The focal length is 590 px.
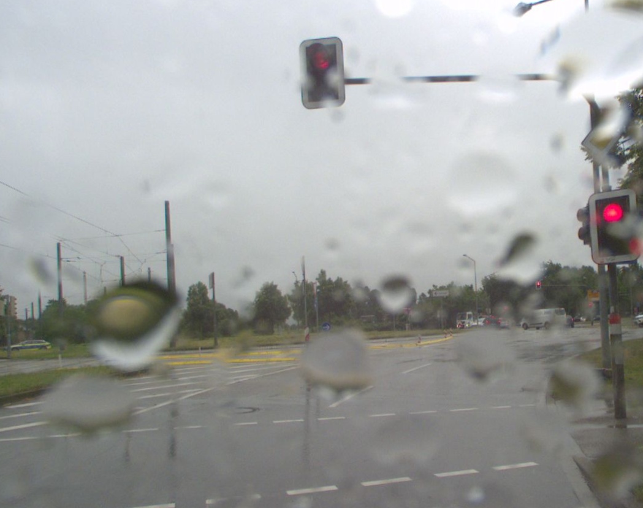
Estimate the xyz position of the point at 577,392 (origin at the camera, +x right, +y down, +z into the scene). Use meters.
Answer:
(4.73, 2.51, 10.22)

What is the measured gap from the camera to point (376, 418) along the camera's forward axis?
28.6 feet

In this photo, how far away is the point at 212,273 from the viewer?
109 feet

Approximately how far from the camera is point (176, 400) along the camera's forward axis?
38.3 feet

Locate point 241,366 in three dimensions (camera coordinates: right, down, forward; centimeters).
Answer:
(-251, 374, 1983)

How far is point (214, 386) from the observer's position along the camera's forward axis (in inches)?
548

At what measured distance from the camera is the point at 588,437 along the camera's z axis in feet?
22.2

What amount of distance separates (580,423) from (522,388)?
13.8 ft

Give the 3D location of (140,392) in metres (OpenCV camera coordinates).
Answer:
(-3.86, 3.03, 13.24)

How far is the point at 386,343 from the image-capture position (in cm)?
3139

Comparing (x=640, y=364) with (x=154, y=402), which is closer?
(x=154, y=402)

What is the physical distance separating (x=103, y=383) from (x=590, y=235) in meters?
12.6

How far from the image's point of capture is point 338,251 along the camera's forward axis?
35.7 metres

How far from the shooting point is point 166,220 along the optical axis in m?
36.8

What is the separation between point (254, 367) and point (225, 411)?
30.5ft

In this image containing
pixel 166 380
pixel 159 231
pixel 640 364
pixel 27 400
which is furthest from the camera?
pixel 159 231

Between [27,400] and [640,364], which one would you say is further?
[640,364]

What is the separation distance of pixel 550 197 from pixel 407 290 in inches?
1453

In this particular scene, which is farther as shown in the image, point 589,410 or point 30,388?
point 30,388

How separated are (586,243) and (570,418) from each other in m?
2.52

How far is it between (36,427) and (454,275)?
126ft

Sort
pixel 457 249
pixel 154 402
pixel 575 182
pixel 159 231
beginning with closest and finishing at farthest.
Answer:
pixel 575 182
pixel 154 402
pixel 159 231
pixel 457 249

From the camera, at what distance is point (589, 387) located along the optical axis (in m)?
10.6
